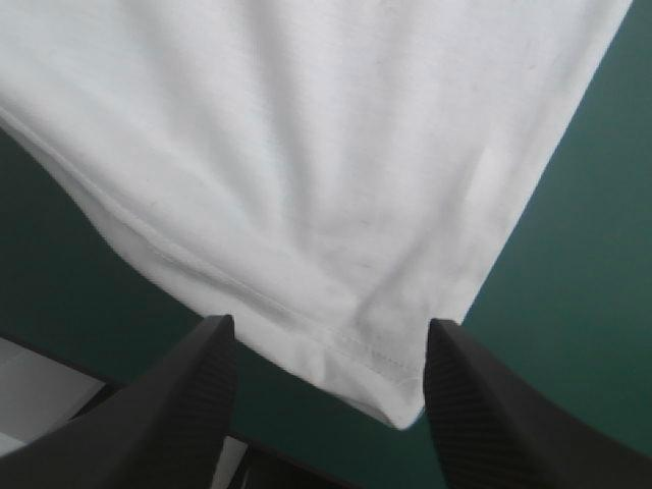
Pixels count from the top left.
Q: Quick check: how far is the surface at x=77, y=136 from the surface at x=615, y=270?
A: They're about 20.2 cm apart.
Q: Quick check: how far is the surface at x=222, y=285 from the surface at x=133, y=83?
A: They're about 7.9 cm apart.
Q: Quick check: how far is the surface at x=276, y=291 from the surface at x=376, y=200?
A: They're about 5.0 cm apart.
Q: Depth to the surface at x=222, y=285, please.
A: Estimated at 18.3 cm.
